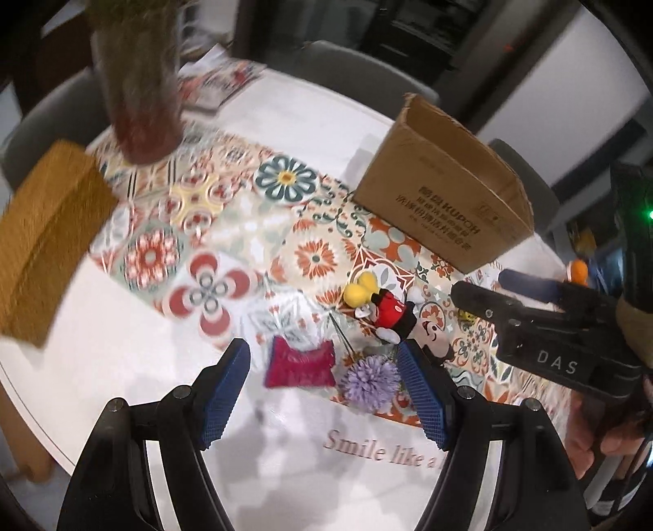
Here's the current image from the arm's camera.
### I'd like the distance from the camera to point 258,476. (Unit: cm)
20.5 centimeters

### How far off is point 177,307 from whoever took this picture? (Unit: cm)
24.8 centimeters

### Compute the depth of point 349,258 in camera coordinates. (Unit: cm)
32.9 centimeters

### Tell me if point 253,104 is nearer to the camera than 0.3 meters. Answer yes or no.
no

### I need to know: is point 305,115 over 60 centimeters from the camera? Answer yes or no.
no

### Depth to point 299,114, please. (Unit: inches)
16.5 inches

